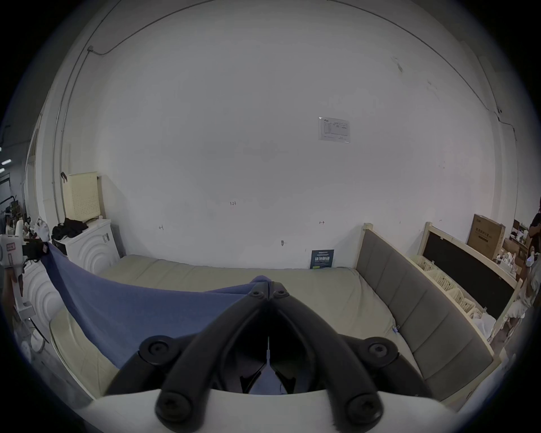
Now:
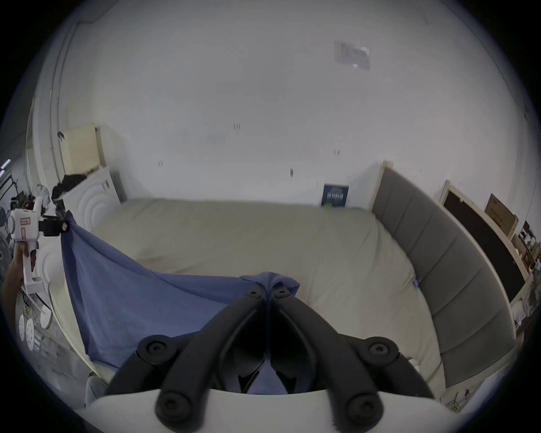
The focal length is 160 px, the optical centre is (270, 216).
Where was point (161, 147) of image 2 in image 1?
[162, 213]
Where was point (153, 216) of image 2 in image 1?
[156, 279]
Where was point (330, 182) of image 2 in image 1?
[317, 249]
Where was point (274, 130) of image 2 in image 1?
[266, 206]
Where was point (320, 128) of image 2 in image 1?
[306, 202]
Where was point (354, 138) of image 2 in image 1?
[336, 207]
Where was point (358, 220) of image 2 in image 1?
[344, 279]
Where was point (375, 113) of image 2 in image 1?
[355, 180]
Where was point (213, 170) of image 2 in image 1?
[211, 239]
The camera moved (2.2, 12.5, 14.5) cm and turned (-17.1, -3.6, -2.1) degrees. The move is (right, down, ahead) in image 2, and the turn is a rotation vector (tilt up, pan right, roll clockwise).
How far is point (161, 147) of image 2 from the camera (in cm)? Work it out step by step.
Match in image 1: (162, 213)
Lens distortion: too large to triangulate
Estimated depth ~ 93.2 cm
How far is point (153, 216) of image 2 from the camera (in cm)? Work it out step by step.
Match in image 1: (156, 279)
Lens distortion: too large to triangulate
Estimated depth ~ 86.2 cm
